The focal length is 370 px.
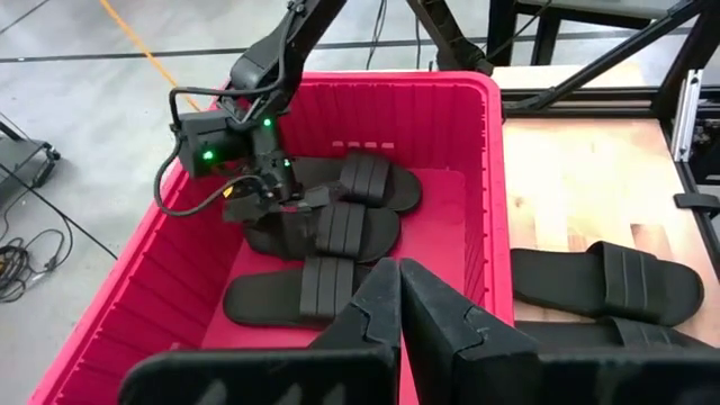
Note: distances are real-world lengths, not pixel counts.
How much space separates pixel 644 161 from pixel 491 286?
50.2 centimetres

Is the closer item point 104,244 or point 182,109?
point 104,244

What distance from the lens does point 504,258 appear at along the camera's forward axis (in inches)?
14.50

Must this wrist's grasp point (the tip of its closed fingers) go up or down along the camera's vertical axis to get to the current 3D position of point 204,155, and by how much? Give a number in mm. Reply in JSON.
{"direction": "up", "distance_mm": 79}

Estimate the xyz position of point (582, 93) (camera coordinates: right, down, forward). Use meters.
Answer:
(0.457, -0.235, 0.754)

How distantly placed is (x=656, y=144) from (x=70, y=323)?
2.276 m

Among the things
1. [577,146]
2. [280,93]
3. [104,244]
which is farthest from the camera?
[104,244]

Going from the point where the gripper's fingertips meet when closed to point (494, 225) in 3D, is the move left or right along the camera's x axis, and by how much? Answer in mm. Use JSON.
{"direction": "right", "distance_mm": 131}

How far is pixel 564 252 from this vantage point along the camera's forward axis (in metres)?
0.552

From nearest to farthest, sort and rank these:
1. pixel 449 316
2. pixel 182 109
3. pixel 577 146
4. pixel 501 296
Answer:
pixel 449 316 < pixel 501 296 < pixel 577 146 < pixel 182 109

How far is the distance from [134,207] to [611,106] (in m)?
2.279

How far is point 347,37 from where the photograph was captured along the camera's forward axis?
2925 millimetres

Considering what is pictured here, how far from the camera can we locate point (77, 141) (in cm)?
257.0

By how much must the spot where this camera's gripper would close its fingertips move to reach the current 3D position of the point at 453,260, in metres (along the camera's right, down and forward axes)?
(0.134, 0.066, 0.469)

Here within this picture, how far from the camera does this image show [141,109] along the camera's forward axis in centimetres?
268.0

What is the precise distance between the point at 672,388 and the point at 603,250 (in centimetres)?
55.5

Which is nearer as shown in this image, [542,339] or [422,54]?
[542,339]

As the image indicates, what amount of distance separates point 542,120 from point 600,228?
0.269m

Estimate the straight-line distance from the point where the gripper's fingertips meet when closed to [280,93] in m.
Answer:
0.378

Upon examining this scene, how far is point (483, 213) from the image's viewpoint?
418mm

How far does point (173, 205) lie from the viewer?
1.550 ft

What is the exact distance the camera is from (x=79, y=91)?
299.1 centimetres

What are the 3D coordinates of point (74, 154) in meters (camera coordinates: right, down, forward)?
(-1.984, -0.358, 2.482)

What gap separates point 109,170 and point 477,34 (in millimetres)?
2726

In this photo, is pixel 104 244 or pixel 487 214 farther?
pixel 104 244

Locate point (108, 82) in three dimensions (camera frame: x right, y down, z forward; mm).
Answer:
(-2119, -1033, 3004)

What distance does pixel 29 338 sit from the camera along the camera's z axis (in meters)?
1.684
